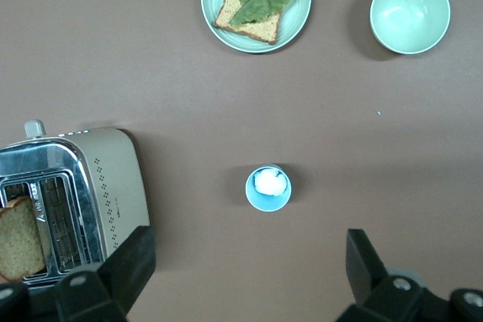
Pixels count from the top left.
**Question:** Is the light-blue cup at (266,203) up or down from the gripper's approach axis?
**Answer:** down

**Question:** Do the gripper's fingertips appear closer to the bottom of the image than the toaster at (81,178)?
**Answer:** yes

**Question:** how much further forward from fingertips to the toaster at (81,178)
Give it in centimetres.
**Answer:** approximately 29.2 centimetres

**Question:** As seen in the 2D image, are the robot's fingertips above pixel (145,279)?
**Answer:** yes

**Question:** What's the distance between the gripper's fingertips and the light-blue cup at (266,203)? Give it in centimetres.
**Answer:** approximately 41.8 centimetres

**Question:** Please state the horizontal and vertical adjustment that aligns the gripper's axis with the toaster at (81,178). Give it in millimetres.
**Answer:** 261 millimetres left and 42 millimetres down

